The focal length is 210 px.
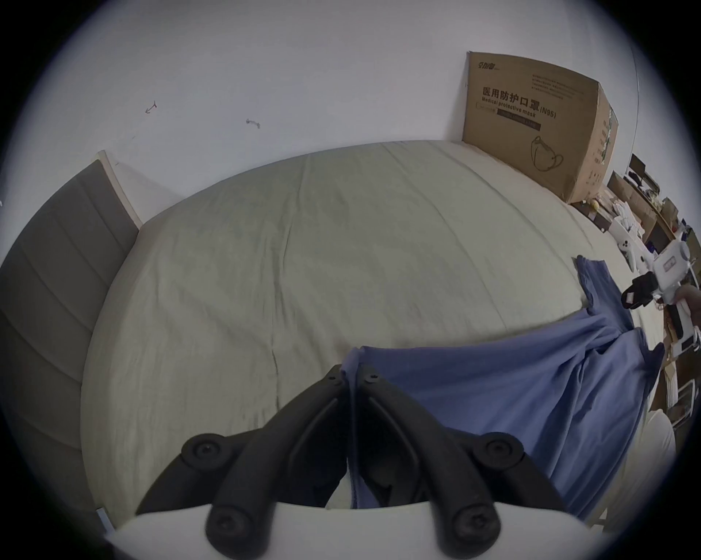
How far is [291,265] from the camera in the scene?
28.5cm

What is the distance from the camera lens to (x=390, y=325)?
0.709 ft

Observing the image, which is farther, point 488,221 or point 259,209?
point 259,209

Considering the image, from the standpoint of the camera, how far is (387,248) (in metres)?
0.292

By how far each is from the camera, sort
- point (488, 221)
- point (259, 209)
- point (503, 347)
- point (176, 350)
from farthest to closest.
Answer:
point (259, 209) > point (488, 221) > point (176, 350) > point (503, 347)

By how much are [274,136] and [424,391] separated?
2.621ft

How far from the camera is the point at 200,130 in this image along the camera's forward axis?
44.7 centimetres

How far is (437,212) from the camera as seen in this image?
34.7 centimetres

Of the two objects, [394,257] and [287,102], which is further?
[287,102]

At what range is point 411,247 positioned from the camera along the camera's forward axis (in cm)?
29.1

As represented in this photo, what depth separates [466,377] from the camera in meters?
0.165

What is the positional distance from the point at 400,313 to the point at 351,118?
0.739 metres

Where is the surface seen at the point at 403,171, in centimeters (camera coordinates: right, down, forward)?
(13.7, -28.3, 47.7)

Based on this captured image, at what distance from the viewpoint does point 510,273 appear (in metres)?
0.246

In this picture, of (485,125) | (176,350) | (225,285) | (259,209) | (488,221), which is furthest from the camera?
(485,125)

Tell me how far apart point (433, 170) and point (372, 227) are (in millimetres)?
322

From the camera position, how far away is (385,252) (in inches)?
11.30

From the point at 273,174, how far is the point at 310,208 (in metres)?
0.289

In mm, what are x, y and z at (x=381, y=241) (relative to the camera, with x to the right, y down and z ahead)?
(45, -59, 303)

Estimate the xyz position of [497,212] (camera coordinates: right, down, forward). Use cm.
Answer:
(30.8, -14.5, 34.9)

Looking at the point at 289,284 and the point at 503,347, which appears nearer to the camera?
the point at 503,347

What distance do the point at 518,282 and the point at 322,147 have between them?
2.426ft

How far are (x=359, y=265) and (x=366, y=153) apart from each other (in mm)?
505
